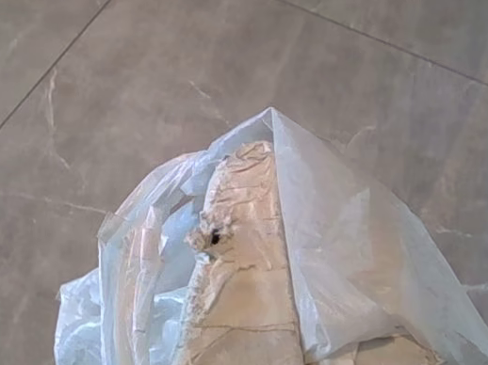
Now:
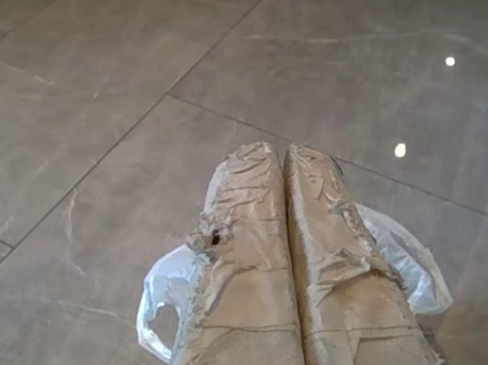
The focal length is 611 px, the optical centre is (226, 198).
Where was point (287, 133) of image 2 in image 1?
out of view
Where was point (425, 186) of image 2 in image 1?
[448, 62]
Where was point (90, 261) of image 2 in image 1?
[76, 152]
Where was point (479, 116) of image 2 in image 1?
out of view
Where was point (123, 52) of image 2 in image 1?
out of view
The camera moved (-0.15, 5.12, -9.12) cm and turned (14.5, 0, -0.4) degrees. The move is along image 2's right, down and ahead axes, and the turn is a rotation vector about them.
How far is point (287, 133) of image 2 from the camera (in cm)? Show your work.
Match in image 1: out of view, so can't triangulate
Depth ≈ 107.8 cm
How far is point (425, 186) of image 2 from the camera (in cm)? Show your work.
Match in image 1: (448, 62)
Lens distortion: small
Without the rotation = (448, 62) rotated by (-14.5, 0, 0.4) degrees = (443, 220)
Shift in y = 220 - 186 = 34 px
Pixels from centre = 220 - 198 = 22 px
Depth = (focal length · move down - pixels from centre · move ahead) / shift = (611 · 5.12 - 22 · (-9.12)) / 34 = (3128.32 - (-200.64)) / 34 = 3328.96 / 34 = 97.9 cm
